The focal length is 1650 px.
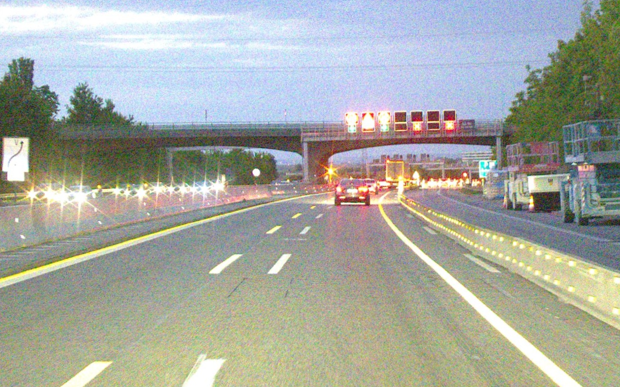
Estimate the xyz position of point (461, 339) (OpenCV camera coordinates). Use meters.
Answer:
(1.39, 1.33, 15.14)

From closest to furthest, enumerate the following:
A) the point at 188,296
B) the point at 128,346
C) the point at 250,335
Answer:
the point at 128,346 → the point at 250,335 → the point at 188,296

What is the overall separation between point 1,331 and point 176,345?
2.13 m

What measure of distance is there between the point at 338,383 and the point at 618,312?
5343 millimetres

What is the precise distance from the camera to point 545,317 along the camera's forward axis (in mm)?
17368

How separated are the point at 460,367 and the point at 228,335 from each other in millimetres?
3218

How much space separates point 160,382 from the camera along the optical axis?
38.9 feet

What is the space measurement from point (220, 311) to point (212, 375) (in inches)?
218

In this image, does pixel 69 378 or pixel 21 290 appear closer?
pixel 69 378

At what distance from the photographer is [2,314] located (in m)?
17.4

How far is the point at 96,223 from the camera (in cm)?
4027

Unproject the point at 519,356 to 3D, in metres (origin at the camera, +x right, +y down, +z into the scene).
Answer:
(1.76, 1.36, 13.76)

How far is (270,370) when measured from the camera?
12652 millimetres

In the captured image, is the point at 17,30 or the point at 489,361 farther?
the point at 17,30

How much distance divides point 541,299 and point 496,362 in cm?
635

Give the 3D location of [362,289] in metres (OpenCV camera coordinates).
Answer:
(0.68, 1.23, 21.36)

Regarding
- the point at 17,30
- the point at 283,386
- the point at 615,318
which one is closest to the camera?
the point at 283,386

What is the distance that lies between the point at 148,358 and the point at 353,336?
2522mm

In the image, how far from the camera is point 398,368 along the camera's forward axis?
12856 millimetres

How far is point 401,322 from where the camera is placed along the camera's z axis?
1682cm

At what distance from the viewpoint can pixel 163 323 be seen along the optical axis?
1659 centimetres

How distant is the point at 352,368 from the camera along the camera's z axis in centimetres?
1281

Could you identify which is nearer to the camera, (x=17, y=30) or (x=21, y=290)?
(x=21, y=290)
